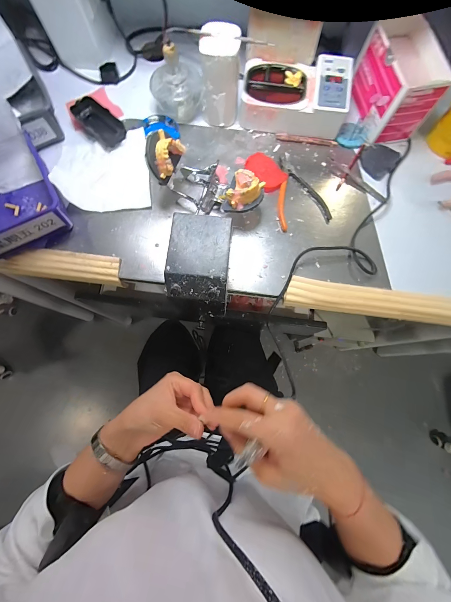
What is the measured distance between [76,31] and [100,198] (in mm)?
312

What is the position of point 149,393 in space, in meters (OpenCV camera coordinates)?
(-0.095, 0.116, 0.316)

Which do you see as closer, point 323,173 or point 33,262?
point 33,262

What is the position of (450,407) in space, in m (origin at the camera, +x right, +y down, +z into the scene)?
(1.007, 0.476, 1.133)

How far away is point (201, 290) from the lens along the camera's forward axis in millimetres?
344

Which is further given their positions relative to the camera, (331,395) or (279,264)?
(331,395)

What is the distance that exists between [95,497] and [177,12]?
79.5cm

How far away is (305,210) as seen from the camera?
450 millimetres

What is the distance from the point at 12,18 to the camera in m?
0.543

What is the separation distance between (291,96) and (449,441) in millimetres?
1341

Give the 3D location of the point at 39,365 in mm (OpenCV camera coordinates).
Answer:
(-860, 299, 1169)

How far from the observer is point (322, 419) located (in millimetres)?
1112

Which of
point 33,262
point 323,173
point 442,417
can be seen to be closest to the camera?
point 33,262

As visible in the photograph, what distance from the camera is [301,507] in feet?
1.454

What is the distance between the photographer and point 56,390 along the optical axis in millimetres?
1121

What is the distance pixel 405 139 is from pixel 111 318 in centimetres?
117.1

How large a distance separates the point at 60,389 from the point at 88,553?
1096mm

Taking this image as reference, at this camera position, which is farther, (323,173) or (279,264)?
(323,173)

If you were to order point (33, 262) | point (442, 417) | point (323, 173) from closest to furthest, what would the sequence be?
point (33, 262) < point (323, 173) < point (442, 417)

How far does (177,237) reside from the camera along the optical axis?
343 millimetres

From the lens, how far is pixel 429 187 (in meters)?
0.466

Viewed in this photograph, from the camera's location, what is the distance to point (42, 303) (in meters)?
0.959

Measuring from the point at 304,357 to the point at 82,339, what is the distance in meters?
1.018
